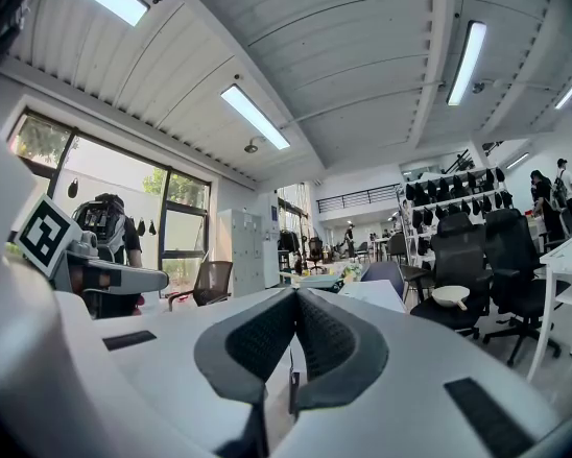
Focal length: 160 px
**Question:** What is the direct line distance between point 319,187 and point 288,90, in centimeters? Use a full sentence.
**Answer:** The vector from point 319,187 to point 288,90 has a length of 431.7 centimeters.

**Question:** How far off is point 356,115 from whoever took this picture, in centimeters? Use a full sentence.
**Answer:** Seen from the camera, point 356,115 lies at a depth of 185.7 centimeters.

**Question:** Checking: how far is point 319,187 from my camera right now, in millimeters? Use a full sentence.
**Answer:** Along the camera's viewing axis, point 319,187 is 5603 millimeters out.

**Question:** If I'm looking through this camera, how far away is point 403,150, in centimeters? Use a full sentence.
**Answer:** Point 403,150 sits 243.3 centimeters from the camera.

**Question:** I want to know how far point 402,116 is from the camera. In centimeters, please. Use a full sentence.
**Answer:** The depth of point 402,116 is 174.6 centimeters.

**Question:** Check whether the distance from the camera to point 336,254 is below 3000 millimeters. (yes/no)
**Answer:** no

